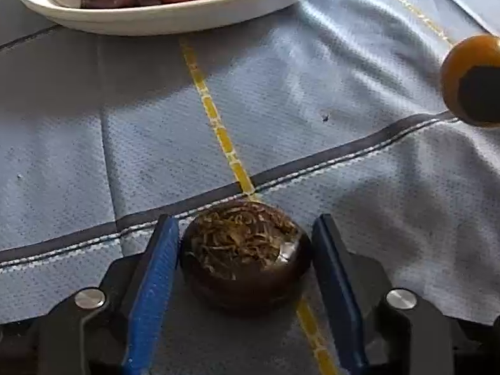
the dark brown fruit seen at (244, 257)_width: 3.9 cm
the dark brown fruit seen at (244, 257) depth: 11.0 cm
